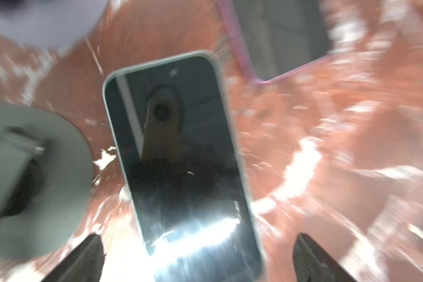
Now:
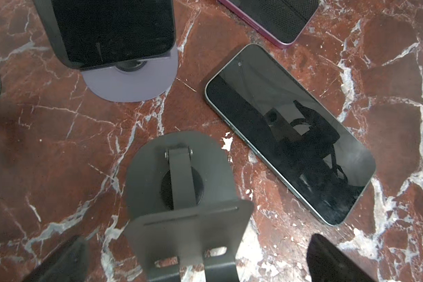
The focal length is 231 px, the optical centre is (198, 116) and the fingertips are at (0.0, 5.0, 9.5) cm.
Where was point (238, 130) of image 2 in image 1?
[122, 154]
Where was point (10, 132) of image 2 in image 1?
out of view
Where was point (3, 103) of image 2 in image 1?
out of view
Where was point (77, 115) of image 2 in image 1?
out of view
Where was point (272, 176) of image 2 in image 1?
[135, 226]
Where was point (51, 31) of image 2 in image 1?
out of view
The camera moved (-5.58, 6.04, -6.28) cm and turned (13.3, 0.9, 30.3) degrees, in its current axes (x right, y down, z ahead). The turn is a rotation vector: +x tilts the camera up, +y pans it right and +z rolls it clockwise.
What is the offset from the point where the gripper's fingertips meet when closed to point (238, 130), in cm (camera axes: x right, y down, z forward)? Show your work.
In image 1: (122, 154)
Lens distortion: small
With the camera's turn undone = (122, 154) rotated by (-13.3, -0.9, -30.3) degrees = (158, 249)
Parallax in y = 249 - 130 = 119 px
Pixels from centre = 249 - 116 = 133 px
Depth = (focal length * move down - pixels from centre * move ahead) / parallax = (231 * 6.04 - 133 * (-6.28)) / 119 = (1395.24 - (-835.24)) / 119 = 2230.48 / 119 = 18.7 cm
Right of the camera = (x - centre x) * depth / focal length = (238 - 198) * 18.7 / 231 = 3.2 cm
Down from the camera = (y - centre y) * depth / focal length = (130 - 116) * 18.7 / 231 = 1.1 cm
Offset = (right, down, depth) - fingertips = (3.2, 1.1, 18.7) - (0.0, 5.0, 9.5) = (3.2, -3.9, 9.2) cm
Between the fingers? no
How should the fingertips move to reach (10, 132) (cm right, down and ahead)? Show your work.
In image 1: out of view, so can't triangulate
Depth ≈ 17.6 cm
Right of the camera = (x - centre x) * depth / focal length = (10 - 198) * 17.6 / 231 = -14.3 cm
Down from the camera = (y - centre y) * depth / focal length = (132 - 116) * 17.6 / 231 = 1.2 cm
Offset = (right, down, depth) - fingertips = (-14.3, 1.2, 17.6) - (0.0, 5.0, 9.5) = (-14.3, -3.8, 8.1) cm
Between the fingers? no
